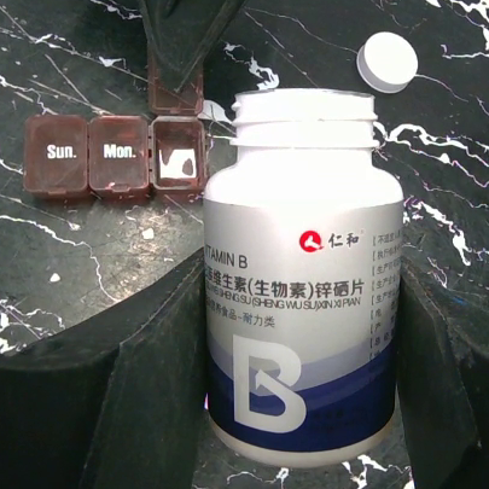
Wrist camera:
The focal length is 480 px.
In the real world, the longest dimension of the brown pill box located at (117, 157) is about 8.4 centimeters.
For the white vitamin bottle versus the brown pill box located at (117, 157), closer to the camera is the white vitamin bottle.
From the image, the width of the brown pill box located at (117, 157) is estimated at 4.2 centimeters.
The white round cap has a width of 3.9 centimeters.
